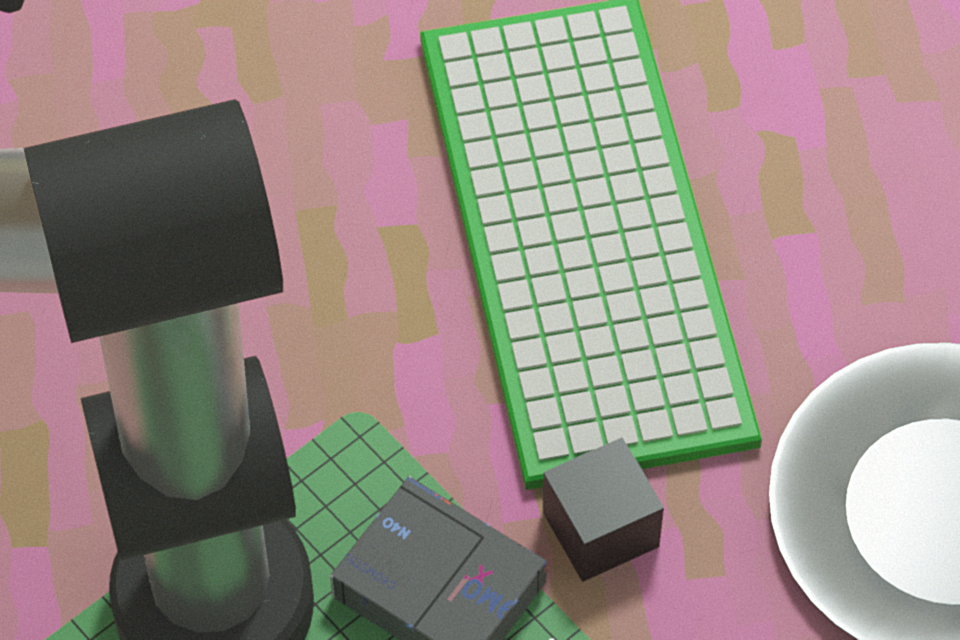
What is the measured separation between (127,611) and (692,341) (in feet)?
1.129

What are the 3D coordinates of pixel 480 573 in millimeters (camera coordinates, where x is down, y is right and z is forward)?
(132, 0, 1609)

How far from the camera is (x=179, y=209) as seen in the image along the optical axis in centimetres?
119.6

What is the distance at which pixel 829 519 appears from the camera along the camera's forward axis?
1646 mm

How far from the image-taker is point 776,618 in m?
1.626

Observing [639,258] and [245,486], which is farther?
[639,258]

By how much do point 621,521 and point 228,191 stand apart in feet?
1.525

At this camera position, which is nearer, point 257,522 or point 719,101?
point 257,522

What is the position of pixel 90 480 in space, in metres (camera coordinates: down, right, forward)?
(0.086, -0.210, 1.668)

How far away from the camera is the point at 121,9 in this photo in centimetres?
182.7

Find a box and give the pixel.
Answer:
[437,571]

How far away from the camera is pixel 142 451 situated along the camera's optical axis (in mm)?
1403

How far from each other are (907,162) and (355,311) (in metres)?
0.329

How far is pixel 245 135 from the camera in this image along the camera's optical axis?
47.54 inches

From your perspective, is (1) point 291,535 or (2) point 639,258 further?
(2) point 639,258

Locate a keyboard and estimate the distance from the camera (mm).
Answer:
[586, 239], 1729 mm

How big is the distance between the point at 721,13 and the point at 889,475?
0.318 meters

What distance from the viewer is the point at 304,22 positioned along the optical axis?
1.822 meters

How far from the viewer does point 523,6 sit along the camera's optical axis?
182.7 cm
